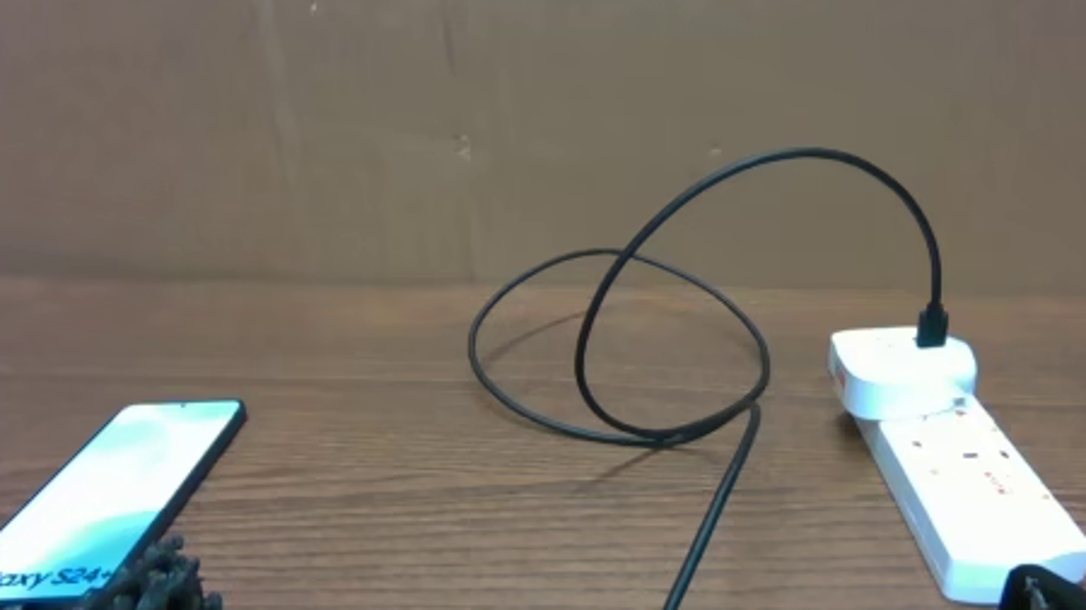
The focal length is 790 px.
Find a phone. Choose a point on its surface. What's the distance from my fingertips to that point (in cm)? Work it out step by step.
Where the fingertips would meet: at (616, 602), depth ~ 9.5 cm
Phone: at (107, 502), depth ~ 38.8 cm
Forward = object depth - fingertip depth = 38.8 - 9.5 = 29.3 cm
Right of the fingertips ~ -25.4 cm
Down from the fingertips ~ 5.9 cm
Straight-line distance = sqrt(forward**2 + right**2 + down**2) = sqrt(29.3**2 + (-25.4)**2 + 5.9**2) = 39.2 cm
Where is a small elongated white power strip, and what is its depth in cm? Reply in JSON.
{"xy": [988, 519], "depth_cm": 33.8}
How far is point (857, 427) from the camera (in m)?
0.447
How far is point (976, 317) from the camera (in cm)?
57.5
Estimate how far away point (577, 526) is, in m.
0.378
